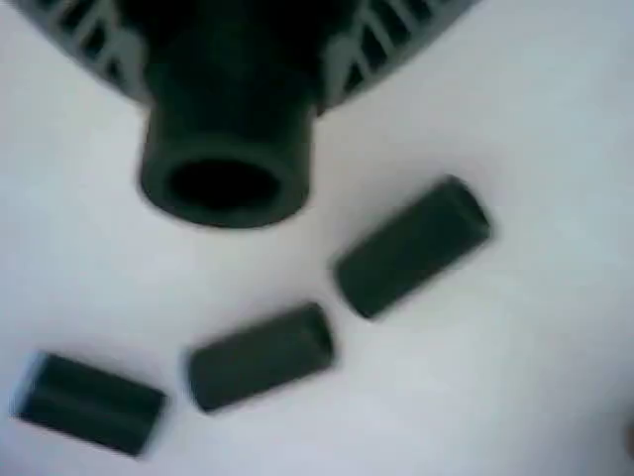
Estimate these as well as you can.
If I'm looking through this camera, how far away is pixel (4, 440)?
184 mm
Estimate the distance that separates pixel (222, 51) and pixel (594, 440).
227 mm
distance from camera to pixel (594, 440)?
199 mm
